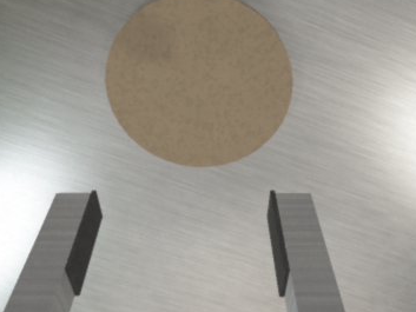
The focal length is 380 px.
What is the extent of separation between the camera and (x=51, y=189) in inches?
9.05

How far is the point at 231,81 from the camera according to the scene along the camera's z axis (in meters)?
0.182

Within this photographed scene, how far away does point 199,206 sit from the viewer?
0.231 metres

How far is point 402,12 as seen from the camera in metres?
0.164

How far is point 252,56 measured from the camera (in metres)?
0.175

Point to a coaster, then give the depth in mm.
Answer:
(198, 79), 182 mm

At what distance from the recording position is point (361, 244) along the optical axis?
24.0 centimetres
